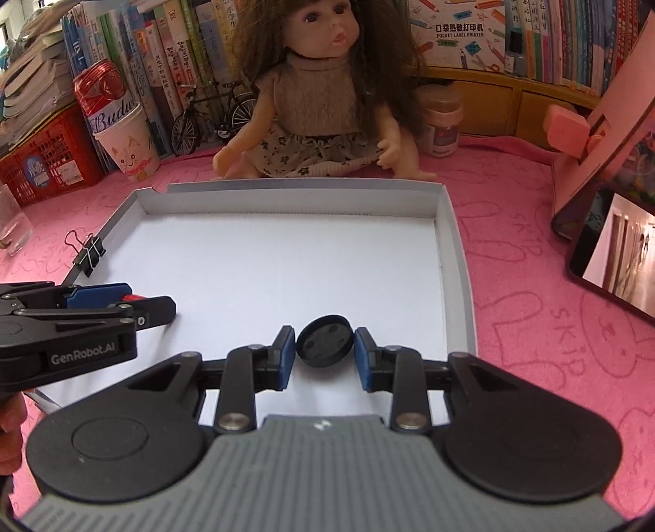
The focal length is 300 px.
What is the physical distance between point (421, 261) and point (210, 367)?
0.166m

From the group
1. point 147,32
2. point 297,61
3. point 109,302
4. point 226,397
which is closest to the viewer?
point 226,397

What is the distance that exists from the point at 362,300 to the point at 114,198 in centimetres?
37.3

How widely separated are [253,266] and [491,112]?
0.326 m

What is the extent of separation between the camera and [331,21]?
0.642ft

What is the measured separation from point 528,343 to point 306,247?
0.174 m

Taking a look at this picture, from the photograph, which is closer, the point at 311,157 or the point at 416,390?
the point at 416,390

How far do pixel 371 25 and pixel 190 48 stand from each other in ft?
0.848

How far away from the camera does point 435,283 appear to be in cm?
19.7

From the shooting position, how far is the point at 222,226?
10.30 inches

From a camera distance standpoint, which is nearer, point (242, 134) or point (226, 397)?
point (226, 397)

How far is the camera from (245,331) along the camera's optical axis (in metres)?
0.189

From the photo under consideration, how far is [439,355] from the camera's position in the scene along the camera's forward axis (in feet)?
0.534

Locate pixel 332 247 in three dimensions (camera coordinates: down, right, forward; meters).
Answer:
(-0.010, 0.007, 0.230)

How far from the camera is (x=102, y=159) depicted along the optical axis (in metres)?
0.401

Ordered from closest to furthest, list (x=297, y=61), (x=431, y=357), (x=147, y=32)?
(x=431, y=357) < (x=297, y=61) < (x=147, y=32)

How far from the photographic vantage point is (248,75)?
0.847ft

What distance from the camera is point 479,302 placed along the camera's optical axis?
185mm

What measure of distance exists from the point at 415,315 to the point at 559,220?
15.5 cm

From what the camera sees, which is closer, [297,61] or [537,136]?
[297,61]

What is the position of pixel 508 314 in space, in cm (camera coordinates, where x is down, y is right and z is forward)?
(3.6, 12.4, 17.5)

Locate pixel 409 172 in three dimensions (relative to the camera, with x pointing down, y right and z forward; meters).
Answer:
(-0.078, 0.076, 0.256)

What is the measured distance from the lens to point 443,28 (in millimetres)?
248
